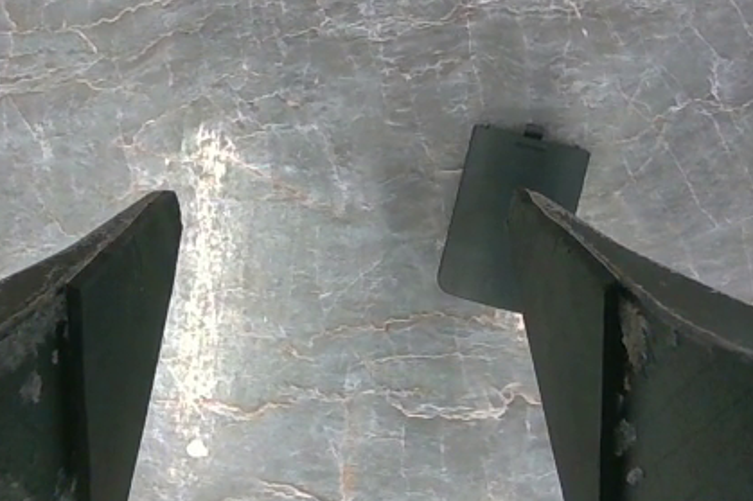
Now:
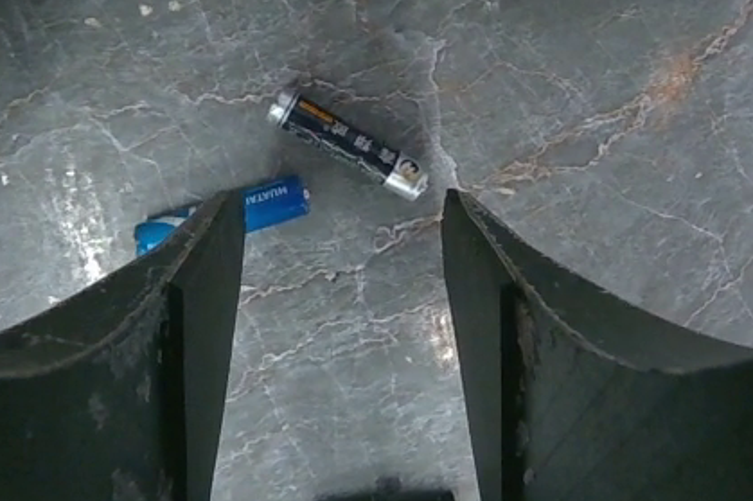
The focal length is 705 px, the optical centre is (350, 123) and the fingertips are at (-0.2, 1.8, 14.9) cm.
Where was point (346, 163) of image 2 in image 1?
out of view
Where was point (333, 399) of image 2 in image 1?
[516, 46]
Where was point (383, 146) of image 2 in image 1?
out of view
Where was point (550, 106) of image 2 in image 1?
out of view
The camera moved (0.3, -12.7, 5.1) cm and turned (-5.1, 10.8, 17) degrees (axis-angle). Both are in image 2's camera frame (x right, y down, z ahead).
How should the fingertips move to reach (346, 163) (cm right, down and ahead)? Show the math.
Match in image 1: out of view, so can't triangulate
Depth by eye ≈ 17.9 cm
Right of the camera = (x - centre x) · depth / focal length = (346 - 350) · 17.9 / 705 = -0.1 cm
Down from the camera = (y - centre y) · depth / focal length = (163 - 123) · 17.9 / 705 = 1.0 cm
Offset = (right, down, depth) - fingertips = (-0.1, 1.0, 17.9) - (-0.2, 1.8, 14.9) = (0.1, -0.8, 3.0) cm
Is that point where the fingertips would close? no
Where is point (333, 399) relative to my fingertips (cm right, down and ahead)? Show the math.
Match in image 1: (516, 46)
Lens distortion: small
With the camera's turn undone = (516, 46) rotated by (5.1, -10.8, -17) degrees = (345, -41)
Shift in y = -41 - 399 = -440 px
Pixels from centre = -41 - 123 = -164 px
Depth = (focal length · move down - pixels from centre · move ahead) / shift = (705 · (-12.7) - (-164) · 5.1) / (-440) = (-8953.5 - (-836.4)) / (-440) = -8117.1 / (-440) = 18.4 cm
Right of the camera = (x - centre x) · depth / focal length = (333 - 350) · 18.4 / 705 = -0.4 cm
Down from the camera = (y - centre y) · depth / focal length = (399 - 123) · 18.4 / 705 = 7.2 cm
Offset = (right, down, depth) - fingertips = (-0.4, 7.2, 18.4) - (-0.2, 1.8, 14.9) = (-0.2, 5.4, 3.5) cm
Is that point where the fingertips would close? no
